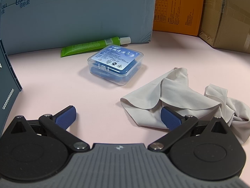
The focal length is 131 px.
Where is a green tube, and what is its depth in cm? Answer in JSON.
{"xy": [92, 46], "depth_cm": 27.1}
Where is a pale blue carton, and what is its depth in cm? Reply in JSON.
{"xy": [78, 8], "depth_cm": 24.0}
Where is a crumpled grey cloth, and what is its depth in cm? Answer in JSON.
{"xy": [178, 92], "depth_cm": 14.5}
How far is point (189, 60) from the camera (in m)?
0.257
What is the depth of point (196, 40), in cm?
36.2
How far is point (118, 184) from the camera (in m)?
0.035
